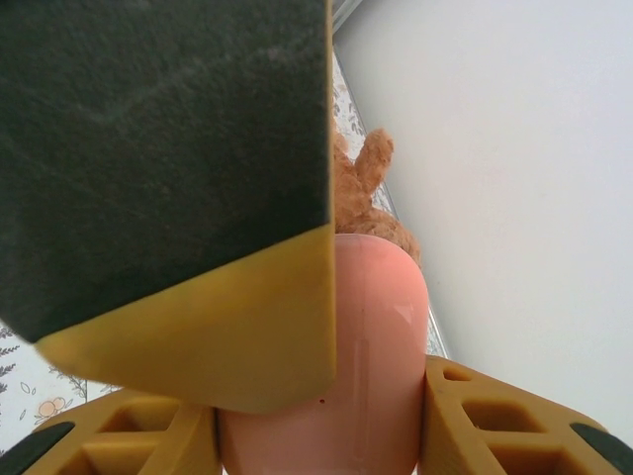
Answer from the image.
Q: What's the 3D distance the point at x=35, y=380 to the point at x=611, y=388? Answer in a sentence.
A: Measured in 3D, the distance from the point at x=35, y=380 to the point at x=611, y=388 is 0.610 metres.
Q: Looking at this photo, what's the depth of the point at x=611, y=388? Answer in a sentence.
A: The estimated depth of the point at x=611, y=388 from the camera is 0.477 metres.
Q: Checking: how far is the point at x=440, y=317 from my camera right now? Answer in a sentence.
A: Measured from the camera, the point at x=440, y=317 is 0.655 metres away.
